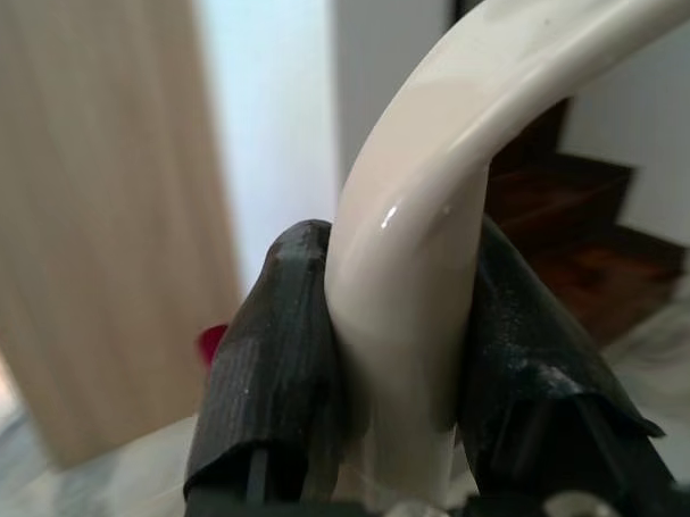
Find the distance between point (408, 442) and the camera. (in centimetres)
7.4 cm

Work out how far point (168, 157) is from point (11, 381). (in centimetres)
51.0 cm

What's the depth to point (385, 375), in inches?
2.6 in

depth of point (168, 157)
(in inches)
33.7 in

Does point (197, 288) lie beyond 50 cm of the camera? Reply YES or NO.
YES

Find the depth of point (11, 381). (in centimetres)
85.5 cm

